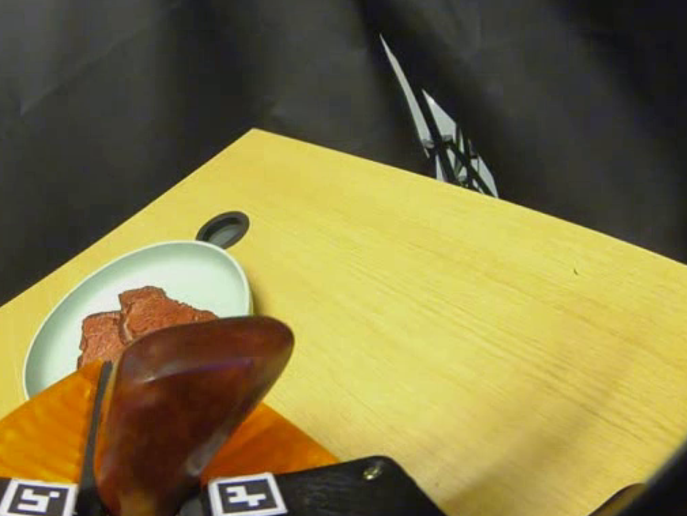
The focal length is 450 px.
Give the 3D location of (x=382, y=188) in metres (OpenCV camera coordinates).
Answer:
(0.034, -0.061, 0.359)

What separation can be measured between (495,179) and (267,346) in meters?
0.690

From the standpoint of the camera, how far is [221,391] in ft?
0.223

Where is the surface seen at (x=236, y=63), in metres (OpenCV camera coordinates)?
(-0.138, -0.316, 0.567)

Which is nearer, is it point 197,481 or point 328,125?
point 197,481

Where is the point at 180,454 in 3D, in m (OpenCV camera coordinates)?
(-0.025, 0.042, 0.070)

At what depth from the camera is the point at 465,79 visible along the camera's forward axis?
1.893ft

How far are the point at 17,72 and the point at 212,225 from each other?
0.345 meters

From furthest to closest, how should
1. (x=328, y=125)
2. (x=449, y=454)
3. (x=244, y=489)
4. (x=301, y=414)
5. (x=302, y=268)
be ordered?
(x=328, y=125)
(x=302, y=268)
(x=301, y=414)
(x=449, y=454)
(x=244, y=489)

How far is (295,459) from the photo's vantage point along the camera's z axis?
0.316ft

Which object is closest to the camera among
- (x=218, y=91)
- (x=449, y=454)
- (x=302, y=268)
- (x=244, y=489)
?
(x=244, y=489)

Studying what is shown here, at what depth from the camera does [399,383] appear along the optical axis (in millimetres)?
238

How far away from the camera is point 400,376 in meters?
0.241

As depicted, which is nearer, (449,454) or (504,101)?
(449,454)

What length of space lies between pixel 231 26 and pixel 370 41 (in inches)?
8.83

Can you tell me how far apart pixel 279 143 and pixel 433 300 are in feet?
0.948

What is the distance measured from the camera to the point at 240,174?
44.6 cm

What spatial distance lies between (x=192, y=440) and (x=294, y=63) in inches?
25.06

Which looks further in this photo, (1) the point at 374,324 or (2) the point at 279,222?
(2) the point at 279,222

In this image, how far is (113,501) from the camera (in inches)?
2.82

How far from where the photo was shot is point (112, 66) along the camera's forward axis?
0.455 m

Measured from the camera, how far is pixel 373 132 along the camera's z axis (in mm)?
696

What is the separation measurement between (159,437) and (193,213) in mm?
385
